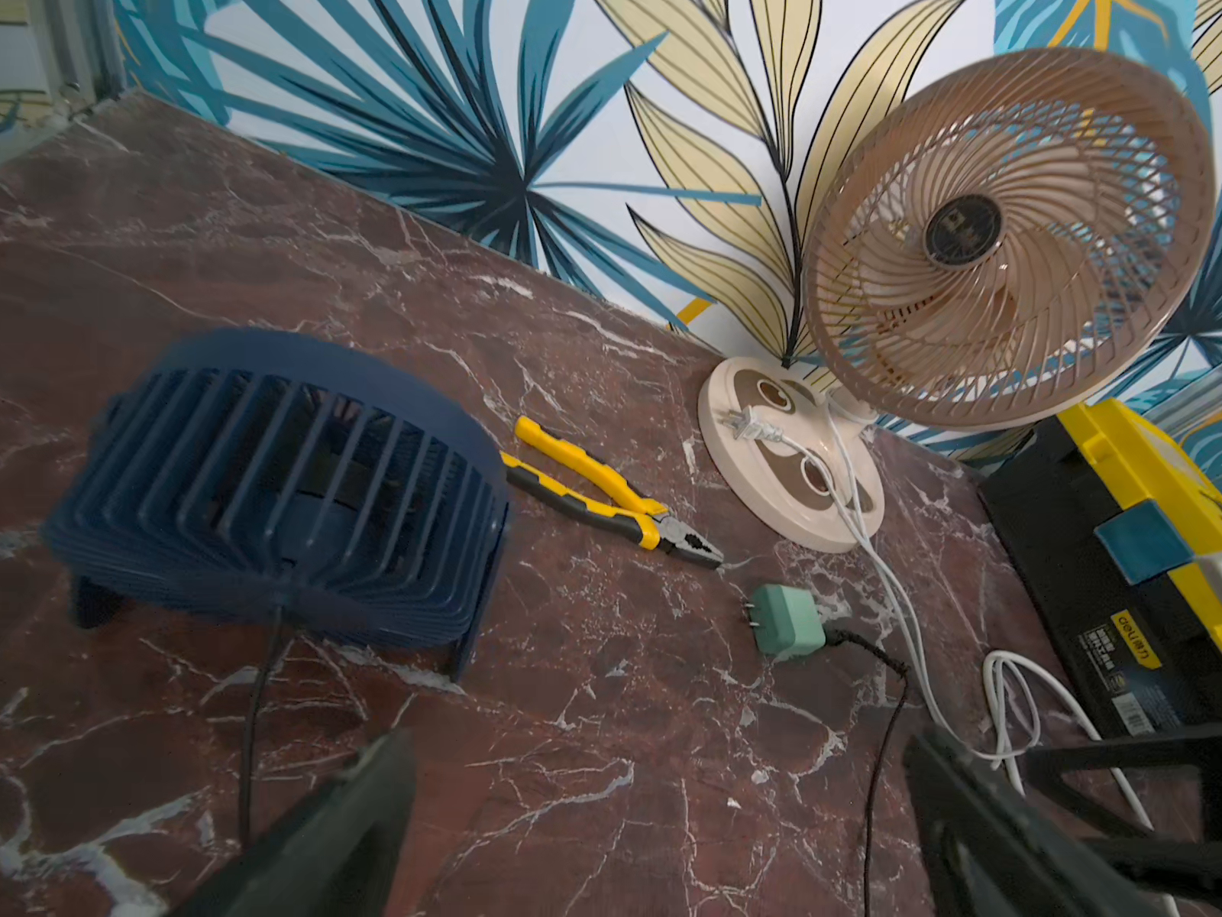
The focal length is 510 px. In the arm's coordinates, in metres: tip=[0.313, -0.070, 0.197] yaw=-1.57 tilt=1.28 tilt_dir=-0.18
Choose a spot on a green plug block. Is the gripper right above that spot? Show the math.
Green plug block: pixel (784, 613)
Where the gripper would land: (429, 876)
Offset right in the picture ≈ 0.192 m
Offset up in the picture ≈ 0.146 m
Picture right, in the arm's axes = (cos(yaw), sin(yaw)) = (cos(-1.57), sin(-1.57)) = (0.001, -1.000)
Picture up, in the arm's axes = (-sin(yaw), cos(yaw)) = (1.000, 0.001)
Move = offset right × picture right + offset up × picture up = 0.192 × (0.001, -1.000) + 0.146 × (1.000, 0.001) = (0.146, -0.192) m
Goal = tip + move = (0.313, -0.070) + (0.146, -0.192) = (0.459, -0.262) m
Distance to move = √(0.146² + (-0.192)²) = 0.241 m
Lined up (within 0.02 m)? 0.241 ≥ 0.02, so no
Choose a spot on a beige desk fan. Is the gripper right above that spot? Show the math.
Beige desk fan: pixel (1008, 234)
Where the gripper would land: (429, 876)
Offset right in the picture ≈ 0.216 m
Offset up in the picture ≈ 0.295 m
Picture right, in the arm's axes = (cos(yaw), sin(yaw)) = (cos(-1.57), sin(-1.57)) = (0.001, -1.000)
Picture up, in the arm's axes = (-sin(yaw), cos(yaw)) = (1.000, 0.001)
Move = offset right × picture right + offset up × picture up = 0.216 × (0.001, -1.000) + 0.295 × (1.000, 0.001) = (0.295, -0.216) m
Goal = tip + move = (0.313, -0.070) + (0.295, -0.216) = (0.608, -0.286) m
Distance to move = √(0.295² + (-0.216)²) = 0.366 m
Lined up (within 0.02 m)? 0.366 ≥ 0.02, so no
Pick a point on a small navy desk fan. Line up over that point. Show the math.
Small navy desk fan: pixel (286, 482)
Where the gripper would land: (429, 876)
Offset right in the picture ≈ -0.090 m
Offset up in the picture ≈ 0.070 m
Picture right, in the arm's axes = (cos(yaw), sin(yaw)) = (cos(-1.57), sin(-1.57)) = (0.001, -1.000)
Picture up, in the arm's axes = (-sin(yaw), cos(yaw)) = (1.000, 0.001)
Move = offset right × picture right + offset up × picture up = -0.090 × (0.001, -1.000) + 0.070 × (1.000, 0.001) = (0.070, 0.090) m
Goal = tip + move = (0.313, -0.070) + (0.070, 0.090) = (0.383, 0.020) m
Distance to move = √(0.070² + 0.090²) = 0.114 m
Lined up before moving (within 0.02 m)? 0.114 ≥ 0.02, so no
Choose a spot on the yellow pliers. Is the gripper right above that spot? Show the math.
Yellow pliers: pixel (641, 520)
Where the gripper would land: (429, 876)
Offset right in the picture ≈ 0.083 m
Offset up in the picture ≈ 0.188 m
Picture right, in the arm's axes = (cos(yaw), sin(yaw)) = (cos(-1.57), sin(-1.57)) = (0.001, -1.000)
Picture up, in the arm's axes = (-sin(yaw), cos(yaw)) = (1.000, 0.001)
Move = offset right × picture right + offset up × picture up = 0.083 × (0.001, -1.000) + 0.188 × (1.000, 0.001) = (0.188, -0.083) m
Goal = tip + move = (0.313, -0.070) + (0.188, -0.083) = (0.501, -0.153) m
Distance to move = √(0.188² + (-0.083)²) = 0.206 m
Lined up (within 0.02 m)? 0.206 ≥ 0.02, so no
